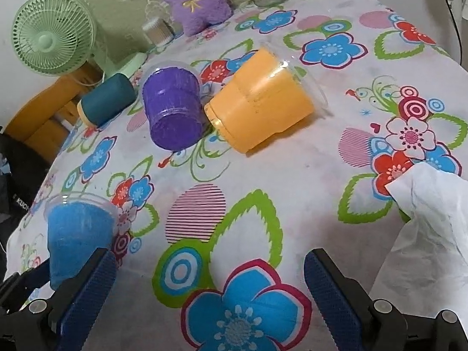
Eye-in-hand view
In the camera view, does sliding the orange cup at (265, 98) away from the purple cup at (174, 112) mean moving it right or left?
right
If the gripper were directly over the purple cup at (174, 112) but should be over the orange cup at (265, 98), which way should it shift to correct the error, left or right?
right
